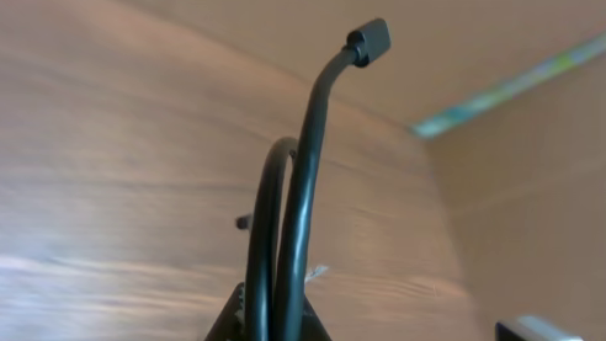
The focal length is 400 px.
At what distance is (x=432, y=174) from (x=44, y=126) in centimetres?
87.1

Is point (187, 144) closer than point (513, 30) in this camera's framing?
Yes

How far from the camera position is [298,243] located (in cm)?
8.0

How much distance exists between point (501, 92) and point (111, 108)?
84.1cm

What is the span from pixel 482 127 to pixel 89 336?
0.912 metres

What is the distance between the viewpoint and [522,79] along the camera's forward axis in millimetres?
907

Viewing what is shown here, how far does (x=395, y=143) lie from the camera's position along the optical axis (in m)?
0.955

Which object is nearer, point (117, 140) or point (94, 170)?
point (94, 170)

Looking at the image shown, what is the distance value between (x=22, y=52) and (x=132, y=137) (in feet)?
0.475

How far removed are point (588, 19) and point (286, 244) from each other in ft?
2.957

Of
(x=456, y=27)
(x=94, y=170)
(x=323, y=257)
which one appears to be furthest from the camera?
(x=456, y=27)

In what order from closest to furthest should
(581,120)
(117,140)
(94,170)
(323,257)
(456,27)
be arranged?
(94,170)
(117,140)
(323,257)
(456,27)
(581,120)

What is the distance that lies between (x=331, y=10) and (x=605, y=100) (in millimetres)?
580

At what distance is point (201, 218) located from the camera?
491mm

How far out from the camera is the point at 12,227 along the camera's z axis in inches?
13.54

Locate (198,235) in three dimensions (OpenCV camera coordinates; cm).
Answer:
(-12.7, 7.9, 48.0)

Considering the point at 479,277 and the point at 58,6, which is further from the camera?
the point at 479,277

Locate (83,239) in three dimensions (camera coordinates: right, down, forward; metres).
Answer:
(-0.218, 0.069, 0.383)

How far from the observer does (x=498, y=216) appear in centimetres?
90.9

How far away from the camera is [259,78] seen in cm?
68.7

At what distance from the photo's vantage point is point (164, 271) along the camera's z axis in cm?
43.1

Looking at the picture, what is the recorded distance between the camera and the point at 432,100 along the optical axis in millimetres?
928

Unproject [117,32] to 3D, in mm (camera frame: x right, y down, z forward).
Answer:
(-246, -183, 511)
